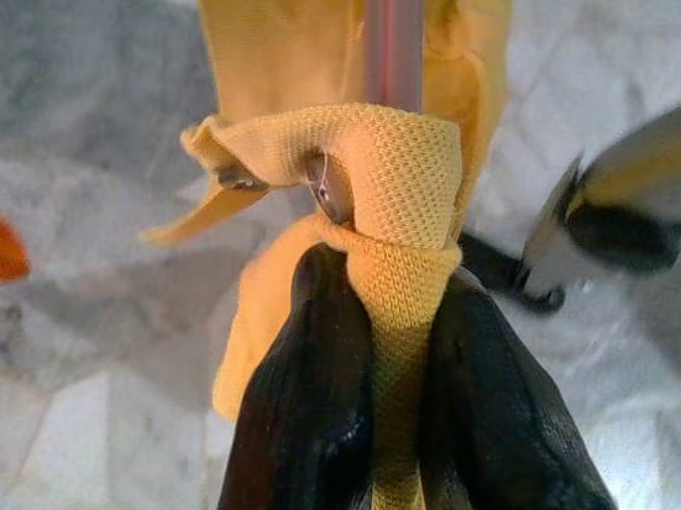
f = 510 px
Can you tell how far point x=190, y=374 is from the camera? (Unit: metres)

Around 0.674 metres

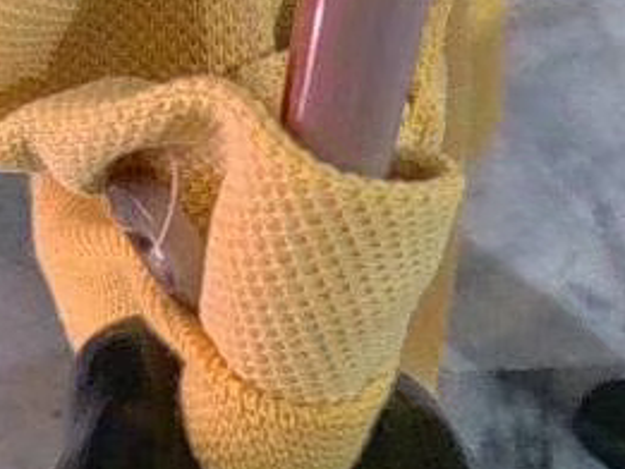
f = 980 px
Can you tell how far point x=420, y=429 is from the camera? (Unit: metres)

Around 0.069 metres

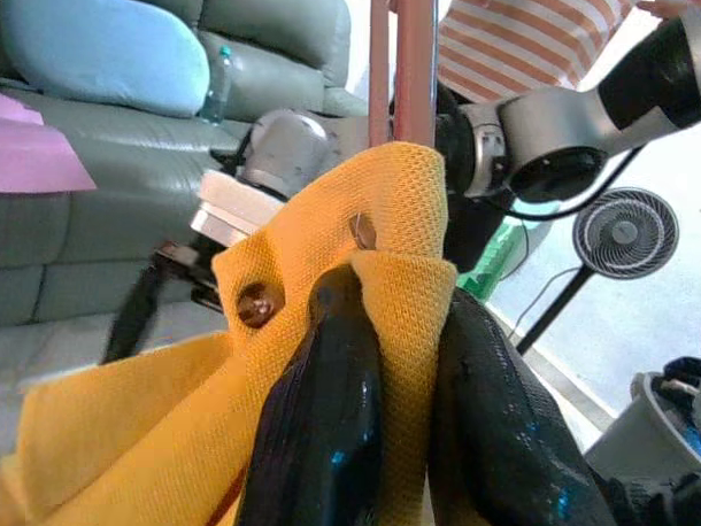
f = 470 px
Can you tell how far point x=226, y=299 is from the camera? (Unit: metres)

Around 0.124 metres

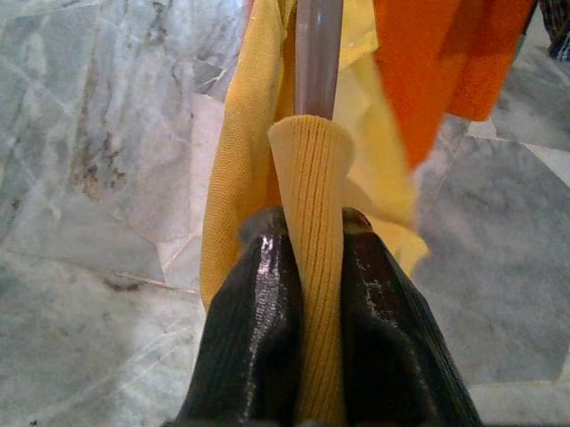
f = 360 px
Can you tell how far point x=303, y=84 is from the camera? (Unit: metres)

Around 0.087 metres

